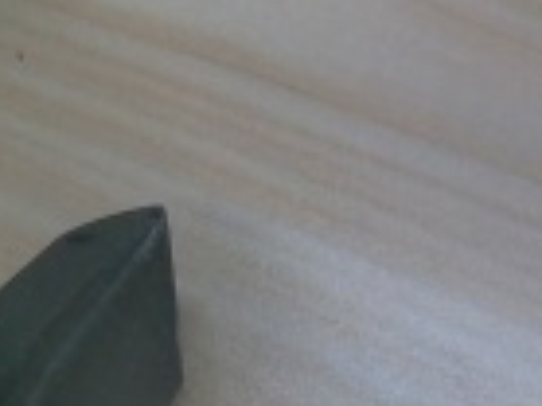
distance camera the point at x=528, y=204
111 mm

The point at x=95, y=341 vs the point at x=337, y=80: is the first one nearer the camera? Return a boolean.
true

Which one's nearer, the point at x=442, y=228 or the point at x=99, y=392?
the point at x=99, y=392

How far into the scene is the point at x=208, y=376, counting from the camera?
108 mm

